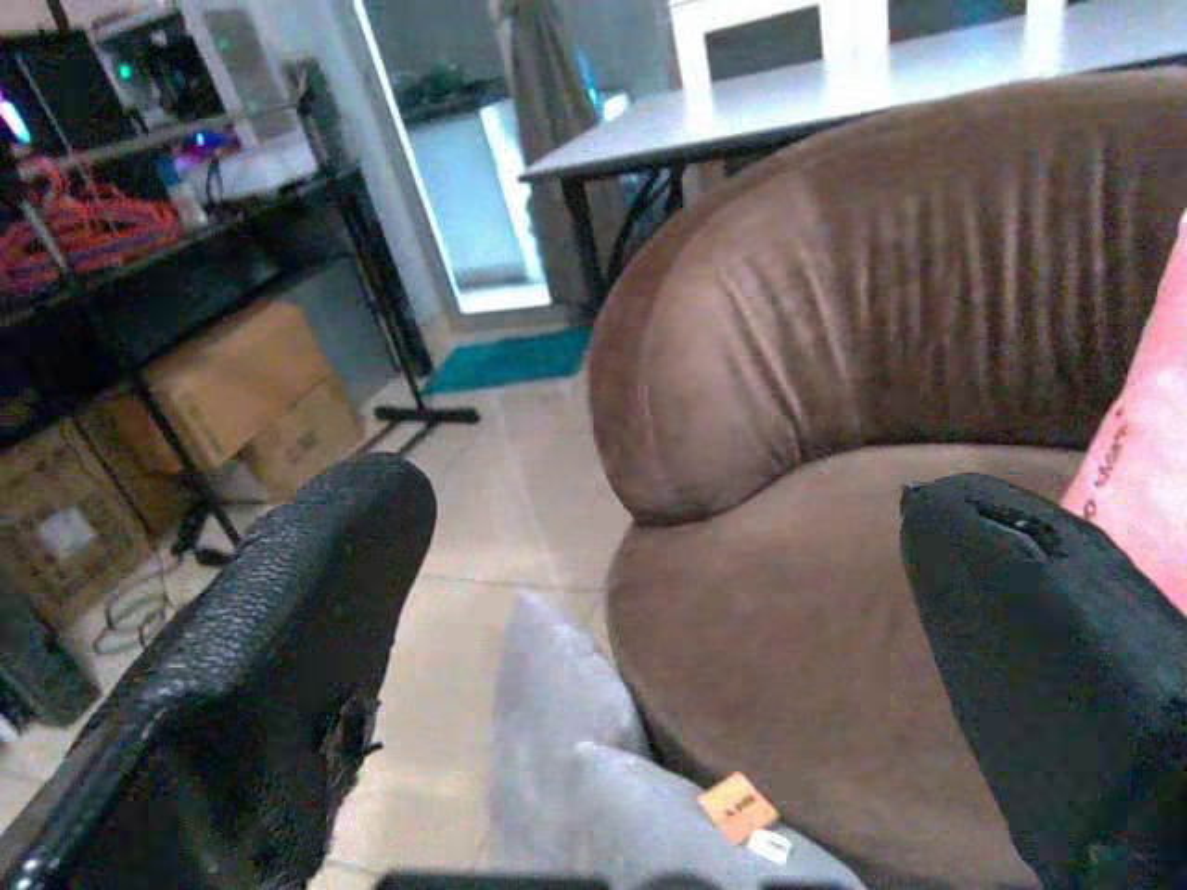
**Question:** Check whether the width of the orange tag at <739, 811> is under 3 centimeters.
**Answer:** no

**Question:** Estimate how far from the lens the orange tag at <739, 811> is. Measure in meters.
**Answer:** 0.570 meters, roughly.

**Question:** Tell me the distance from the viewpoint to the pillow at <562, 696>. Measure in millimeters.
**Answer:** Its depth is about 735 millimeters.

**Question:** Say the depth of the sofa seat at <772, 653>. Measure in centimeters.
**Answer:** The camera is 67.2 centimeters from the sofa seat at <772, 653>.

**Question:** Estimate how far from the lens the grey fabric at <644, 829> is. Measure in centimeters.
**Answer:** I'd estimate 59.0 centimeters.

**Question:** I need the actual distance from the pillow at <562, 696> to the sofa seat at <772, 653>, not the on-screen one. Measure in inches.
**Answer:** They're about 8.2 inches apart.

